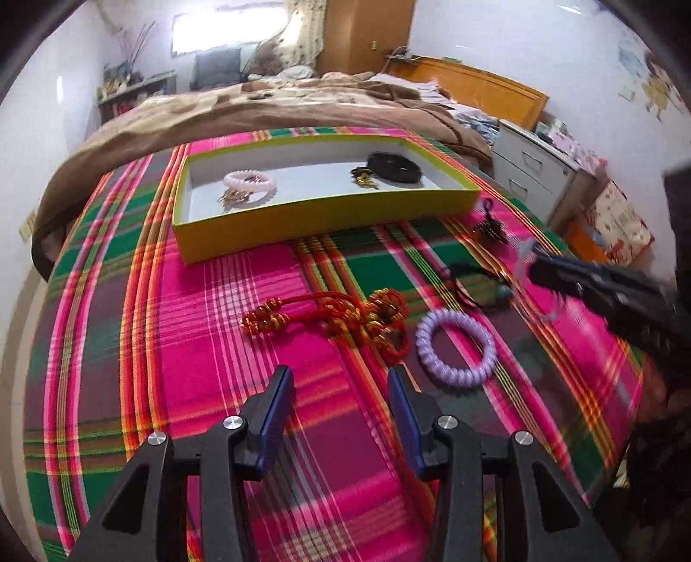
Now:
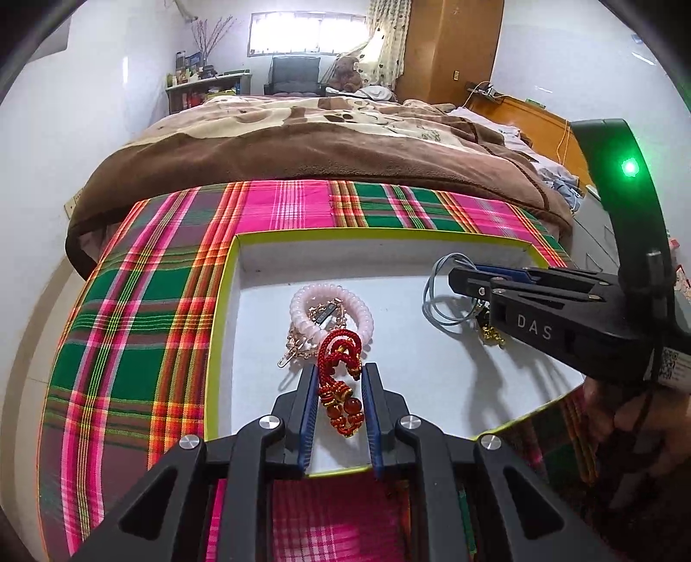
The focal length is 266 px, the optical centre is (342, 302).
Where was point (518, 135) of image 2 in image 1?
[436, 90]
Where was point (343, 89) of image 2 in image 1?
[266, 74]
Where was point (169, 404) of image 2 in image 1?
[148, 246]
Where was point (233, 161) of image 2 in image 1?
[173, 144]
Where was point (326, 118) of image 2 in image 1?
[249, 98]
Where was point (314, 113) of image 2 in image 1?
[238, 97]
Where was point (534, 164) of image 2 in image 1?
[451, 111]
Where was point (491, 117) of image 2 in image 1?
[410, 78]
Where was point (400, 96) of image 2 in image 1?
[321, 72]
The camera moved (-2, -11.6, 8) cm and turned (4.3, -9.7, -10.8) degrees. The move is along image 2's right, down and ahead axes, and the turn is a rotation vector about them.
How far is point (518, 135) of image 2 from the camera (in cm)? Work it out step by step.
Same point in image 1: (436, 90)
Lens distortion: too large to triangulate
Estimated depth ≈ 113.8 cm
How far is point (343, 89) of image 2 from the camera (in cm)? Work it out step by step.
Same point in image 1: (266, 74)
Lens distortion: too large to triangulate
Estimated depth ≈ 188.0 cm
